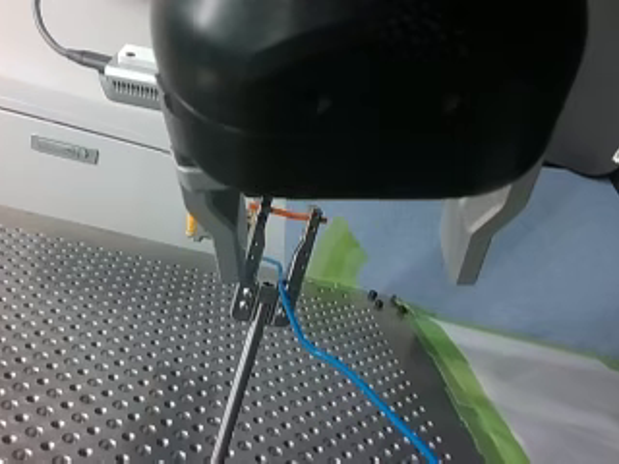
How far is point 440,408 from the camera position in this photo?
49.0 centimetres

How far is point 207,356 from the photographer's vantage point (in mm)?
459

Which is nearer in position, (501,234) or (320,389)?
(320,389)

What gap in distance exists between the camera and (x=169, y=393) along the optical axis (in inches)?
15.53

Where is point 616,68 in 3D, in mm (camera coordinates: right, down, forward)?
(594, -316, 1162)

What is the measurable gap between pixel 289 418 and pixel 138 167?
79.5 cm

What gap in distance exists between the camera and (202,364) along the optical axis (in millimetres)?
447

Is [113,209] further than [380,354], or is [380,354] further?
[113,209]

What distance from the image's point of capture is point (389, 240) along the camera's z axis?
1.004m

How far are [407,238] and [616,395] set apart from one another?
1.363 feet

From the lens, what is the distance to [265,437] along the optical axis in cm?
37.8

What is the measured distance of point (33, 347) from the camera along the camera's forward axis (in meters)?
0.404

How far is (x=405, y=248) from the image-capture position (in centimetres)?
99.4

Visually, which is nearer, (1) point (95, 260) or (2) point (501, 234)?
(1) point (95, 260)

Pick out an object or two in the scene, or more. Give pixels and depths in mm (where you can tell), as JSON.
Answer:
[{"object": "thin post", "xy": [236, 385], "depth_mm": 303}, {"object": "clip", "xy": [267, 290], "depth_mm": 290}, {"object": "blue cable", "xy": [360, 383]}]

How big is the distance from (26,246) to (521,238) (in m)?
0.802

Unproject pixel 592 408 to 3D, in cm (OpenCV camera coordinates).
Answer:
(29.8, 18.6, 61.9)

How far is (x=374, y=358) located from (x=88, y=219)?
0.757 metres
